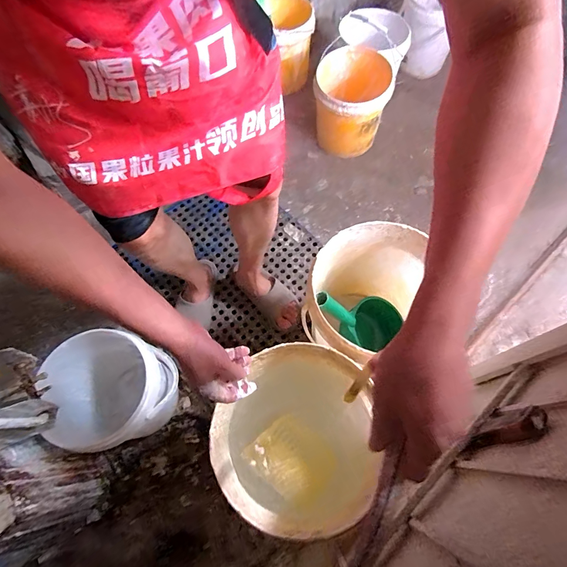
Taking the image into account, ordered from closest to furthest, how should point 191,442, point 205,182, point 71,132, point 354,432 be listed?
point 71,132 → point 205,182 → point 354,432 → point 191,442

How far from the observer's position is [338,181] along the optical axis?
134.9 centimetres

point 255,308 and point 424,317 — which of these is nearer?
point 424,317

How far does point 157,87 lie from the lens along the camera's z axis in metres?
0.451

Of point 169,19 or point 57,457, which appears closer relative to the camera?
point 169,19

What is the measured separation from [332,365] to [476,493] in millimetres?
371

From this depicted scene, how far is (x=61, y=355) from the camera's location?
88.7cm

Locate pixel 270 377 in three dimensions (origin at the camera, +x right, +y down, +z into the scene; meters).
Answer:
(-0.027, 0.194, 0.696)

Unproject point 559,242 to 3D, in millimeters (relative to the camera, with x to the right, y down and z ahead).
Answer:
(963, -142, 1168)

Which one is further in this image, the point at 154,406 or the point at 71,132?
the point at 154,406

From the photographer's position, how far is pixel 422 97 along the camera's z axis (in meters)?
1.468

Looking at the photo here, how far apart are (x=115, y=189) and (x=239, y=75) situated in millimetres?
252

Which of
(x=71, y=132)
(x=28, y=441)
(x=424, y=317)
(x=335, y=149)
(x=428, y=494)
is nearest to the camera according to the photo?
(x=424, y=317)

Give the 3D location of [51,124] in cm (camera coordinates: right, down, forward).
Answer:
(-31.1, -21.4, 46.6)

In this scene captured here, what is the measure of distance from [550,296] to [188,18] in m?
1.251

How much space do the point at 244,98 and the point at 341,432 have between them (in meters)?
0.611

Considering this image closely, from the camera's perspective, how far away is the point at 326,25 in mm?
1622

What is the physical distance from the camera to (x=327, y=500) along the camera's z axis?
59.4 cm

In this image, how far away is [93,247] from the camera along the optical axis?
14.83 inches

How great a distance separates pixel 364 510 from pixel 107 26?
2.658 feet

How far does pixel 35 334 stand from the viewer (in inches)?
42.67

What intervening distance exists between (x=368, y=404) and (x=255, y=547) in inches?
19.27

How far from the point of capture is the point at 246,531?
0.831 meters
